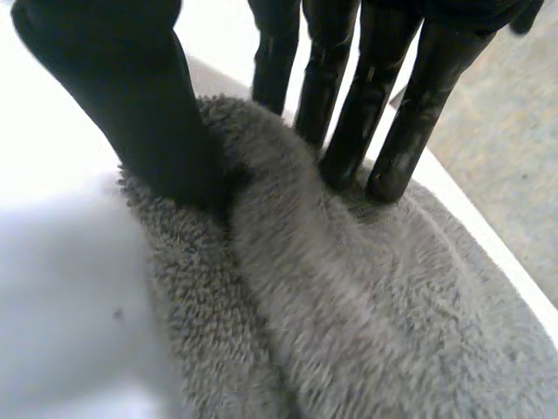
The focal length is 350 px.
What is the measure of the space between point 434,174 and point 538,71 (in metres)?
0.272

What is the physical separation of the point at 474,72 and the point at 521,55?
0.282 feet

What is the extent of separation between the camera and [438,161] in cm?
76.0

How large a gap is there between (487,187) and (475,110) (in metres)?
0.172

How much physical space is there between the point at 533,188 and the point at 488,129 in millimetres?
149

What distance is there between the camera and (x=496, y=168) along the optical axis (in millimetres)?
665

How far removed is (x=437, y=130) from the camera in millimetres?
777

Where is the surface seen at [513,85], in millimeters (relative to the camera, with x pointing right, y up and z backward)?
(470, 240, -671)

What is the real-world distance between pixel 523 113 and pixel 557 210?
7.73 inches

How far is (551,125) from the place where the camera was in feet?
1.999

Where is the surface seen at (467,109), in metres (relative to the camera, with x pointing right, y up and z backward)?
(0.412, 0.209, -0.733)

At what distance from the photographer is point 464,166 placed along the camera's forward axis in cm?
71.3

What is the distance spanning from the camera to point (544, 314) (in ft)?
1.640

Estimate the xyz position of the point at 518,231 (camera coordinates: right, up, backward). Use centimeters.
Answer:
(43.8, -4.5, -61.5)

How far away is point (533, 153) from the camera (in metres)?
0.622

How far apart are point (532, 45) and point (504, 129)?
16.8 centimetres

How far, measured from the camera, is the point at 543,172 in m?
0.603

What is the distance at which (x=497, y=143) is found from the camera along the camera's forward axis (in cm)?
67.3
